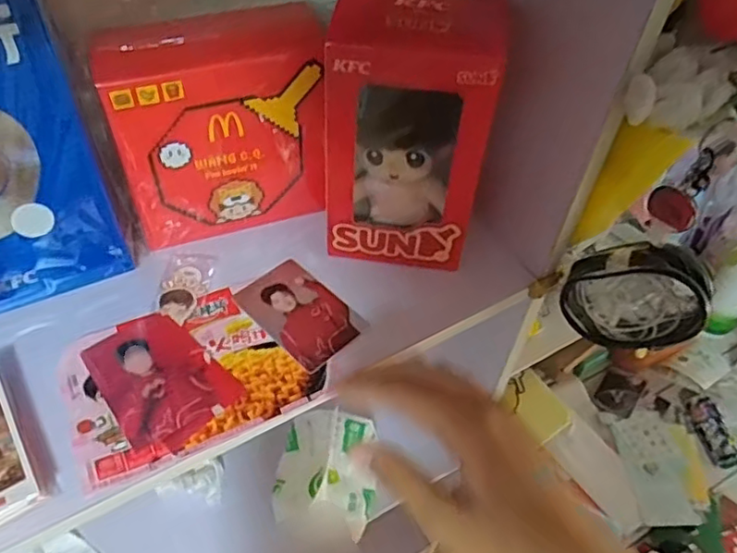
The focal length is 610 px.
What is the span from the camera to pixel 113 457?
0.36 metres

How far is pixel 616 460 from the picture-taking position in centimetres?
81.3

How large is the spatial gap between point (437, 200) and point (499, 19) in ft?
0.42

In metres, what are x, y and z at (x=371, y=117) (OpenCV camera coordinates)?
(0.002, -0.141, 0.538)

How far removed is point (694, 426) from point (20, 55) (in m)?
0.89

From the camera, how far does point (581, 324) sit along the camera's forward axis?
0.48m

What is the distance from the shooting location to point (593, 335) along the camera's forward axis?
47.8 centimetres

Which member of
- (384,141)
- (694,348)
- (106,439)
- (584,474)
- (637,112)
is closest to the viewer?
(637,112)

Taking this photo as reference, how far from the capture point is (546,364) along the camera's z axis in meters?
0.83

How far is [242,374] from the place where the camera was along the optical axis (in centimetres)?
40.8

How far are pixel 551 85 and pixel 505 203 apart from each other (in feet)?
0.34

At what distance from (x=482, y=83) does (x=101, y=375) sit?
0.30m

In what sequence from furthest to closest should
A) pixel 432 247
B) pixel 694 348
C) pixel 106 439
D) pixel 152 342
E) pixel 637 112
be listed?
1. pixel 694 348
2. pixel 432 247
3. pixel 152 342
4. pixel 106 439
5. pixel 637 112

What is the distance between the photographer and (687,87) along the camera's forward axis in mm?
327

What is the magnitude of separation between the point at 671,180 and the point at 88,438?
0.39m

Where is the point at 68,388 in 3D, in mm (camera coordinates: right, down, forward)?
(-198, 74, 392)

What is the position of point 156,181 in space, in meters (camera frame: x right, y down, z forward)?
(-0.150, -0.067, 0.424)

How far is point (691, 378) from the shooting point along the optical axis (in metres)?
0.89

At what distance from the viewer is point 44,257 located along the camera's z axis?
1.361 ft

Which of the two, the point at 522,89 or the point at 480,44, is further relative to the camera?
the point at 522,89

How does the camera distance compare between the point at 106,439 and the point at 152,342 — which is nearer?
the point at 106,439

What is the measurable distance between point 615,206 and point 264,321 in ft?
0.83

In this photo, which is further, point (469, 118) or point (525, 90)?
point (525, 90)
